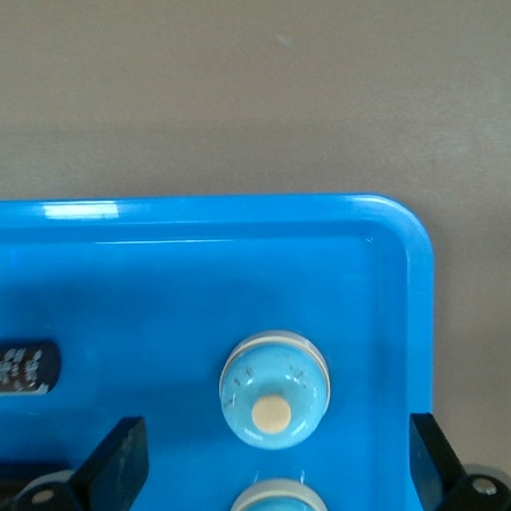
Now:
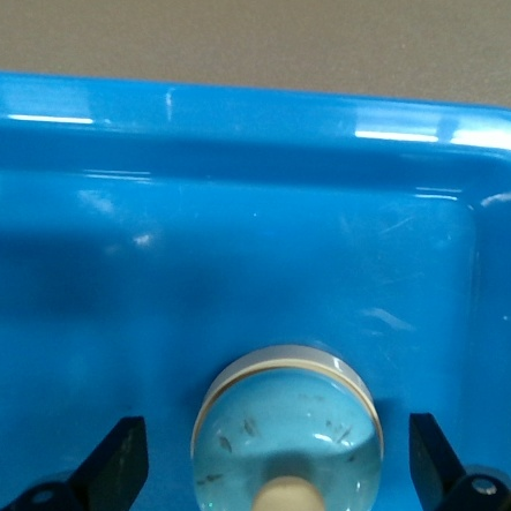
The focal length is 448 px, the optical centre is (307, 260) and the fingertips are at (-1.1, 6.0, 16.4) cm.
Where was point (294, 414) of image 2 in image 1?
[272, 364]
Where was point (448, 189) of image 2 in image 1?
[352, 233]
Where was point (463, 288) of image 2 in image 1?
[370, 289]
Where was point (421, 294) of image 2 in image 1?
[345, 294]
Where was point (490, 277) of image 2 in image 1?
[383, 281]
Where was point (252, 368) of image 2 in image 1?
[249, 344]
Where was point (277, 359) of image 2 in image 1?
[263, 337]
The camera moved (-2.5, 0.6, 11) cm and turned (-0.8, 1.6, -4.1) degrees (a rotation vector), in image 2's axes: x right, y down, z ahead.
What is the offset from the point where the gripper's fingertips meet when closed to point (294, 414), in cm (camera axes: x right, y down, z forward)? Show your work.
In image 1: (272, 364)
Lens distortion: small
Corrected for the turn = (272, 364) rotated by (0.8, -1.6, 4.1) degrees = (252, 355)
Disparity in y = 355 - 414 = -59 px
Pixels from centre = 355 - 260 = 95 px
Depth = (focal length × move down - pixels from centre × move ahead) / disparity = (448 × 0.6 - 95 × 11) / (-59) = (268.8 - 1045) / (-59) = -776.2 / (-59) = 13.2 cm
Right of the camera = (x - centre x) × depth / focal length = (294 - 307) × 13.2 / 448 = -0.4 cm
Down from the camera = (y - centre y) × depth / focal length = (414 - 260) × 13.2 / 448 = 4.5 cm
From the fingertips = (right, down, depth) - fingertips = (-0.4, 4.5, 13.2) - (-1.1, 6.0, 16.4) = (0.7, -1.5, -3.2) cm
Would closing now pinch that exact spot? no
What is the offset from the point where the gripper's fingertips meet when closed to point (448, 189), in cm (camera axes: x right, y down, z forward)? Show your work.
In image 1: (352, 233)
Lens distortion: small
Corrected for the turn = (352, 233) rotated by (0.8, -1.6, 4.1) degrees = (341, 230)
Disparity in x = 341 - 448 = -107 px
Pixels from centre = 341 - 307 = 34 px
Depth = (focal length × move right - pixels from centre × move ahead) / disparity = (448 × (-2.5) - 34 × 11) / (-107) = (-1120 - 374) / (-107) = -1494 / (-107) = 14.0 cm
Right of the camera = (x - centre x) × depth / focal length = (448 - 307) × 14.0 / 448 = 4.4 cm
Down from the camera = (y - centre y) × depth / focal length = (189 - 260) × 14.0 / 448 = -2.2 cm
From the fingertips = (right, down, depth) - fingertips = (4.4, -2.2, 14.0) - (-1.1, 6.0, 16.4) = (5.5, -8.2, -2.4) cm
Would closing now pinch that exact spot? no
